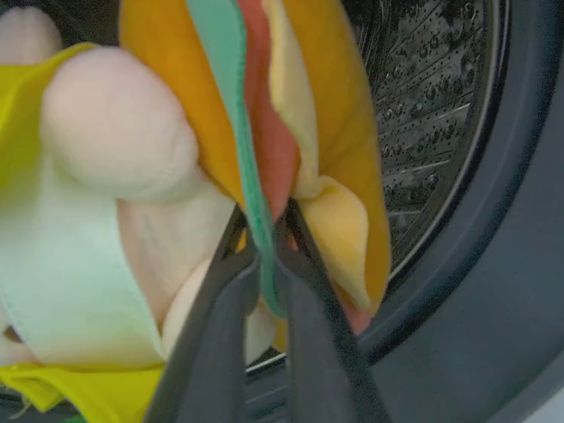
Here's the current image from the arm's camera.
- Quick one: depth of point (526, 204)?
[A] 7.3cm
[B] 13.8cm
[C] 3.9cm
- B
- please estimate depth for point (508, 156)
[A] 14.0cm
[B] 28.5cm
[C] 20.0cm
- A
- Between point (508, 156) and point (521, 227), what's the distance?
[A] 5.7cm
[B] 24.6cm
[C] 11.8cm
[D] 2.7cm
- D
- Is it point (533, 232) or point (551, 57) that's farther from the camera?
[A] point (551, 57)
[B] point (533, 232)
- B
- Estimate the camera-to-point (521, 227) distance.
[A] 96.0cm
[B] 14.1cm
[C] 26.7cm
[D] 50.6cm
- B
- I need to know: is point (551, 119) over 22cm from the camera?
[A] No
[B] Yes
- A
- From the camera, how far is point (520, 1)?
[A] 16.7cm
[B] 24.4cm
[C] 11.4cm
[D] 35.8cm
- C
